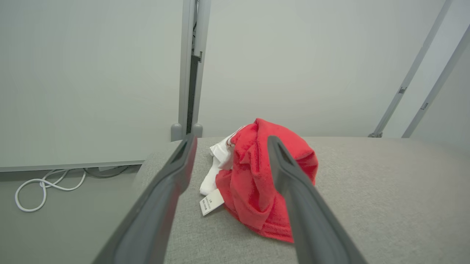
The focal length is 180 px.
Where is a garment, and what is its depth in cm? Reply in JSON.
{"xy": [255, 202], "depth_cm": 17.9}
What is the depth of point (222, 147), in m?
0.296
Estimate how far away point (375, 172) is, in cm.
34.6
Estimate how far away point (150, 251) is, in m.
0.053
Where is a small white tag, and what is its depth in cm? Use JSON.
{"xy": [213, 201], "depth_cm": 22.8}
